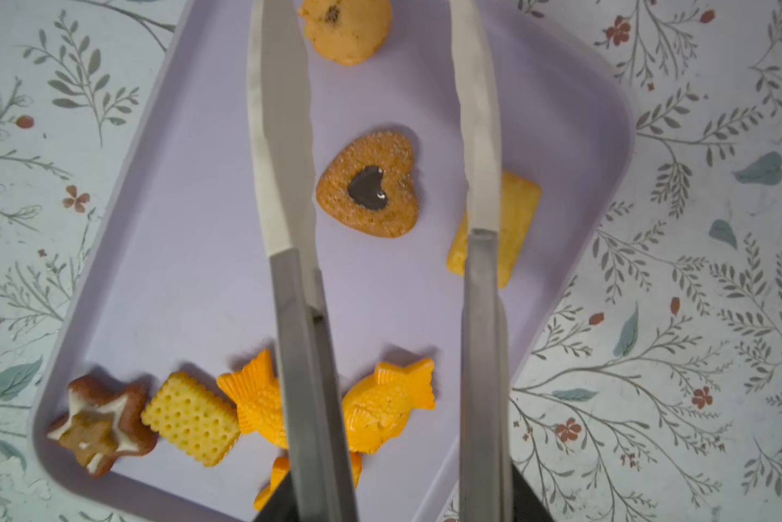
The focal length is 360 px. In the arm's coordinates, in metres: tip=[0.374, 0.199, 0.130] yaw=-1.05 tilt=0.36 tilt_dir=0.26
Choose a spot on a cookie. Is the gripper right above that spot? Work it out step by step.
Cookie: at (366, 188)
Spot straight below the gripper: (386, 339)
Offset right in the picture ~ -0.011 m
Offset up in the picture ~ 0.078 m
Picture right, in the arm's axes = (cos(yaw), sin(yaw)) = (cos(-1.05), sin(-1.05)) = (0.498, -0.867)
Picture up, in the arm's axes = (-sin(yaw), cos(yaw)) = (0.867, 0.498)
Move = offset right * picture right + offset up * picture up = -0.011 * (0.498, -0.867) + 0.078 * (0.867, 0.498) = (0.062, 0.048) m
Goal = tip + move = (0.374, 0.199) + (0.062, 0.048) = (0.436, 0.247) m
Length of the move = sqrt(0.062**2 + 0.048**2) = 0.078 m
Lined up (within 0.02 m)? 0.078 >= 0.02, so no
